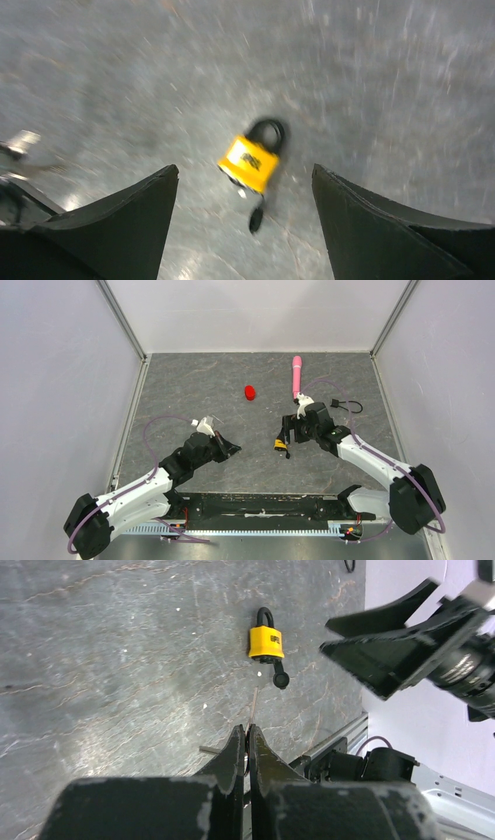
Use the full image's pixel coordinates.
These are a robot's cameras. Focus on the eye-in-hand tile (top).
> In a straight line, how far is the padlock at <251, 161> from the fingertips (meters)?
about 0.072 meters
